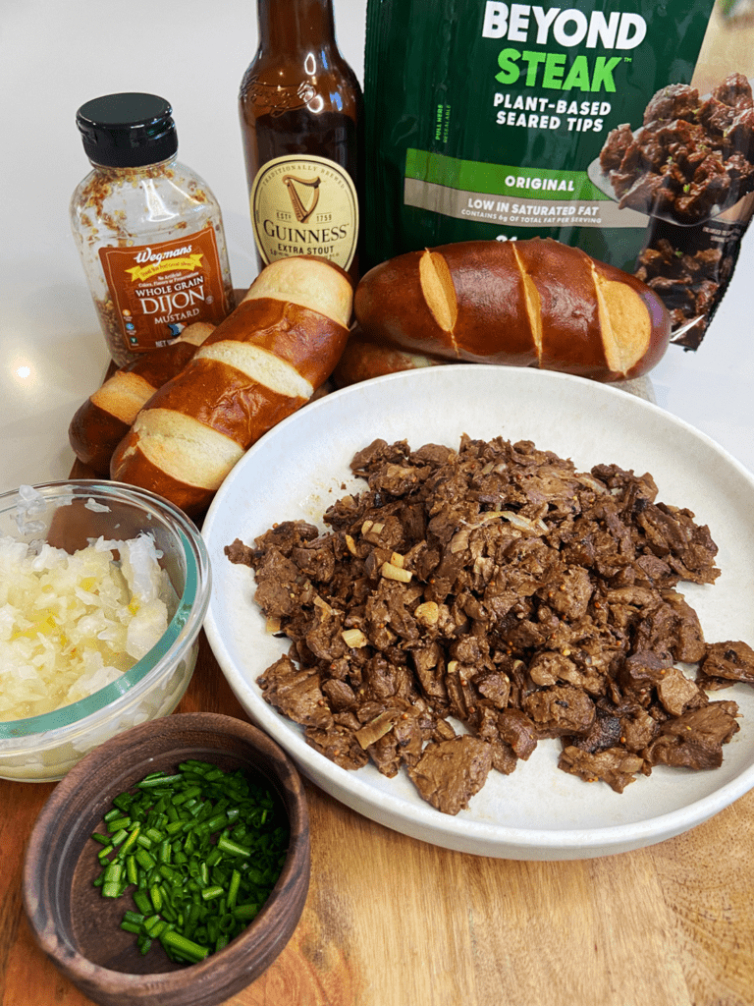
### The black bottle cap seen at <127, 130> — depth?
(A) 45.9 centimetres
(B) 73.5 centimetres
(A)

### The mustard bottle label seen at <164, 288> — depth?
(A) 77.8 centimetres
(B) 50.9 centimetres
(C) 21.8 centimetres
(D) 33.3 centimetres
(B)

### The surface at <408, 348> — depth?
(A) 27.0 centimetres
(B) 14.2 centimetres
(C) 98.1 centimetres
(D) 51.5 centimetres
(D)

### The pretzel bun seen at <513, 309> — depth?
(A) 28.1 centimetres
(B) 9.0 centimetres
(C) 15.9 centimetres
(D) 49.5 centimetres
(D)

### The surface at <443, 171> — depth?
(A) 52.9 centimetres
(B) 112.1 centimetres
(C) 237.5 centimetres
(A)

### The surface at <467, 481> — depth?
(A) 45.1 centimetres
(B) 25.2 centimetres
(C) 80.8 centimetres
(A)

